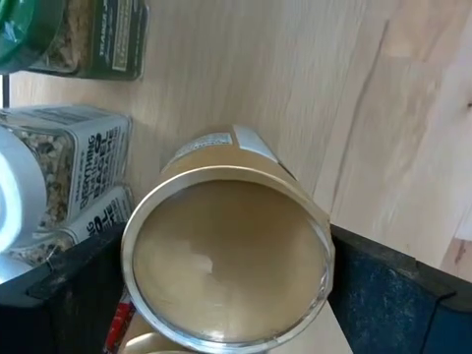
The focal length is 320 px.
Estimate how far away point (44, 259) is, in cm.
11.3
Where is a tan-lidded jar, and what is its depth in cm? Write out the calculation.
Pixel: (228, 250)
Opposite edges: (147, 320), (301, 188)
Size in the image = √((301 − 147)² + (320 − 188)²) = 203 px
Real size ≈ 5.4 cm
Distance from the camera = focal length × real size / size in the image = 320 × 5.4 / 203 = 8.5 cm
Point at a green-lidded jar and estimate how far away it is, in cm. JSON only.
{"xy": [71, 38], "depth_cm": 10.1}
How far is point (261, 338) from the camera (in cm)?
8.9
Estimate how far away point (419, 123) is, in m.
0.207
